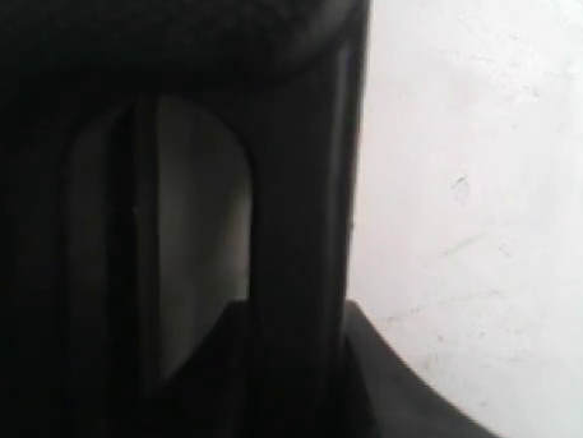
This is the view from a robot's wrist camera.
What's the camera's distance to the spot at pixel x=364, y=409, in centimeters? 7.9 centimeters
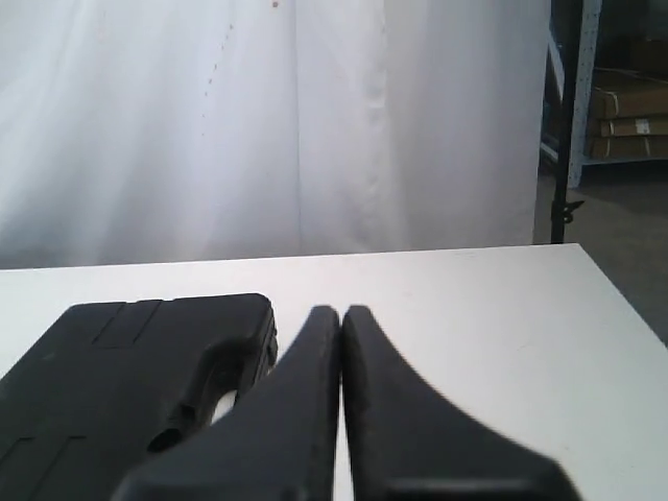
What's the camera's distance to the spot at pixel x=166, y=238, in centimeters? 95.6 centimeters
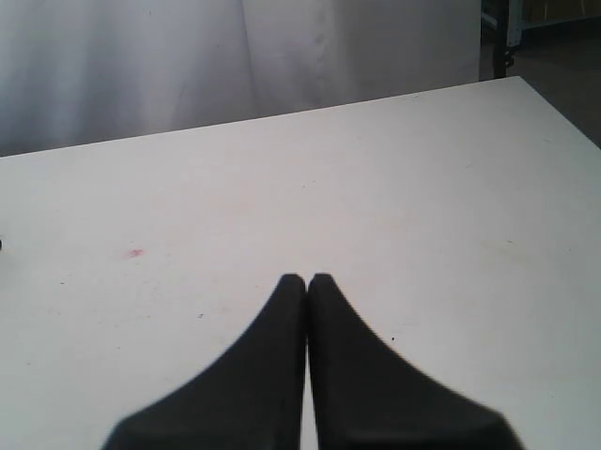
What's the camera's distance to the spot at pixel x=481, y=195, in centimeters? 46.0 centimeters
